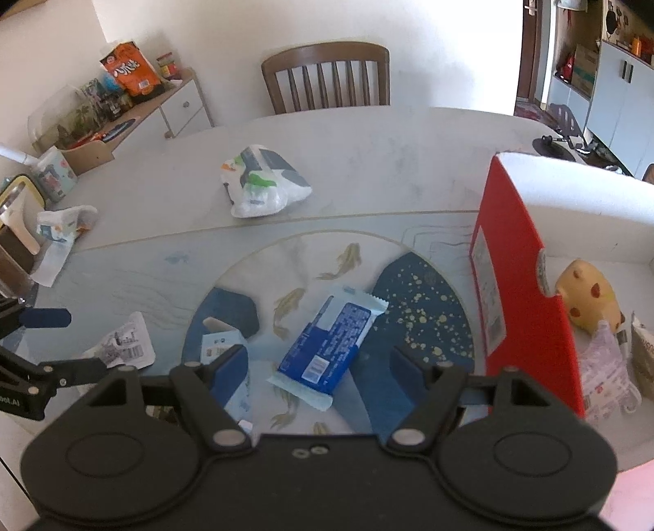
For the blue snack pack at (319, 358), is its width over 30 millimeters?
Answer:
yes
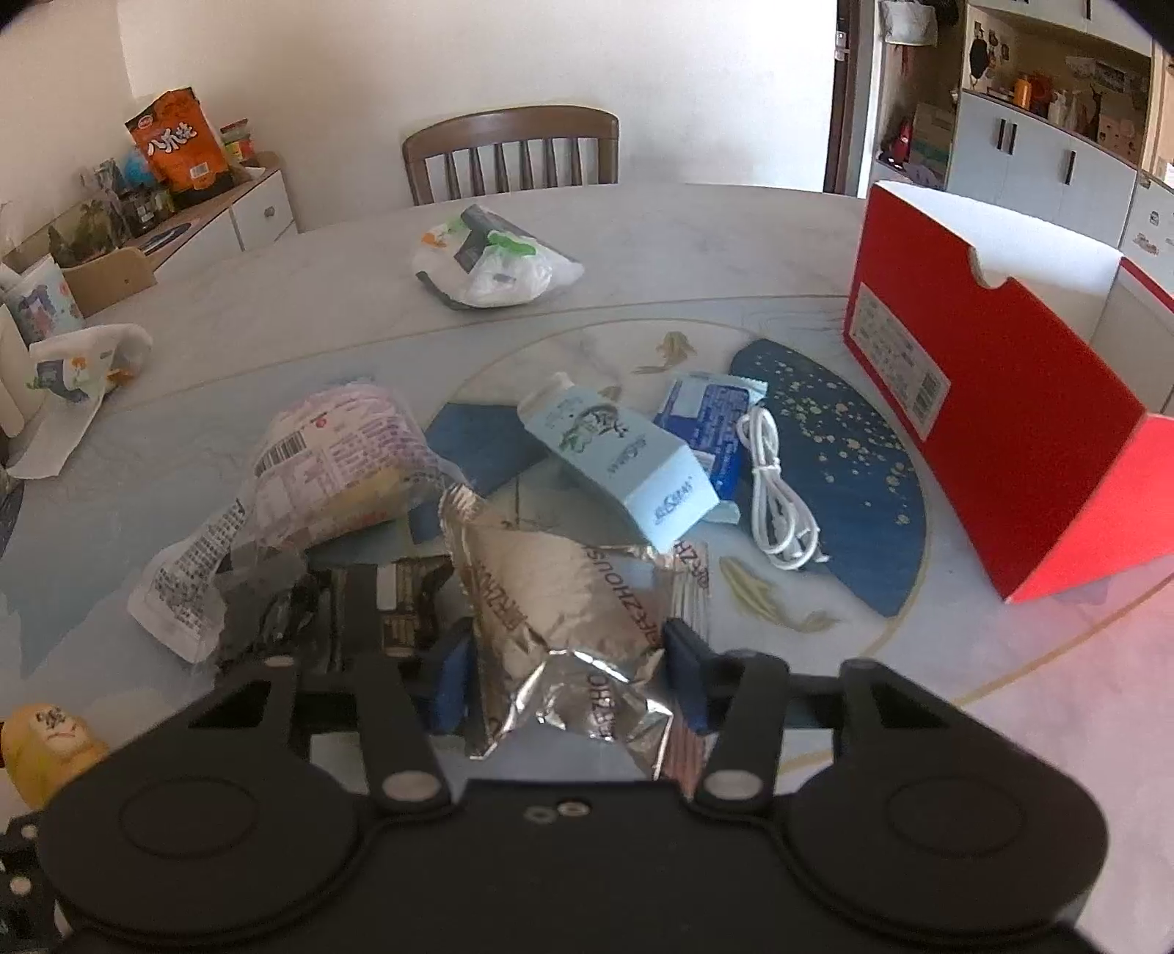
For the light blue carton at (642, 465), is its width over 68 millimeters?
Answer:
no
